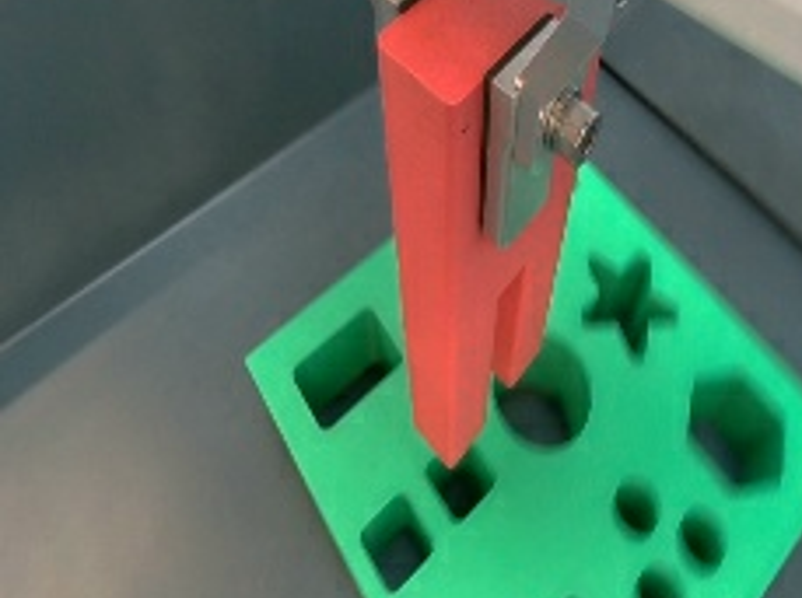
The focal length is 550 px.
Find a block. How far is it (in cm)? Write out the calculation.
Location: (681, 543)
Edge pixels: (355, 574), (778, 363)
Size in the image = √((778 − 355)² + (574 − 363)²) = 473 px
Real size ≈ 24.1 cm
Depth = focal length × real size ÷ size in the image = 550 × 24.1 ÷ 473 = 28.0 cm
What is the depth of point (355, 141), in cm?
43.7
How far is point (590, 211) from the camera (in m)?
0.34
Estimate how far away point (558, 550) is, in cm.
25.7
